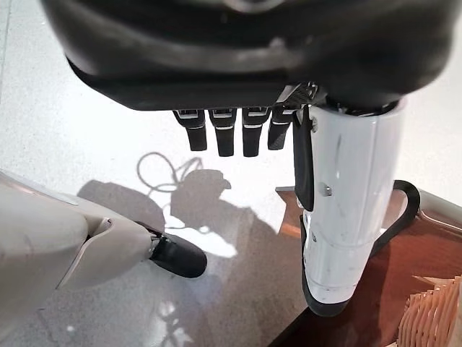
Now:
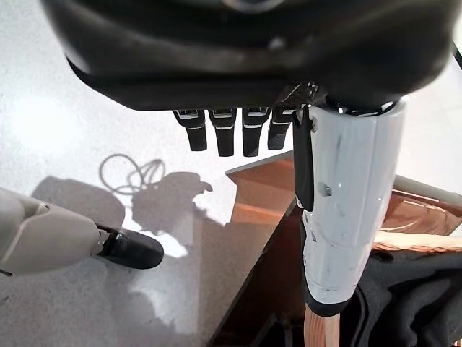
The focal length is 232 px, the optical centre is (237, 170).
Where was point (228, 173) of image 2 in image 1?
[278, 191]
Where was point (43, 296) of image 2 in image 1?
[92, 287]
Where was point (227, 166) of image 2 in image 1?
[277, 183]
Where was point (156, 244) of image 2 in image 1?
[200, 252]
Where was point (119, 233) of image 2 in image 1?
[166, 237]
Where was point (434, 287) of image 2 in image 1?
out of view
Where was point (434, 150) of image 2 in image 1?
out of view
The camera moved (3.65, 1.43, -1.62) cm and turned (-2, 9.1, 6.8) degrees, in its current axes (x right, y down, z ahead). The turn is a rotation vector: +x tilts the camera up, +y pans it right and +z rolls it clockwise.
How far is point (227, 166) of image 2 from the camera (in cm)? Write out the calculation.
Same point in image 1: (277, 183)
Lens distortion: small
With the camera's turn undone = (277, 183) rotated by (2, -9.1, -6.8) degrees = (241, 172)
Shift in x = 241 - 227 = 14 px
Pixels from centre = 241 - 237 = 4 px
Depth = (focal length × move right - pixels from centre × move ahead) / shift = (232 × 3.65 - 4 × (-1.62)) / 14 = (846.8 - (-6.48)) / 14 = 853.28 / 14 = 60.9 cm
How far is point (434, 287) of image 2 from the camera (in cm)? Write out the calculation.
Same point in image 1: out of view, so can't triangulate
Depth ≈ 18.3 cm
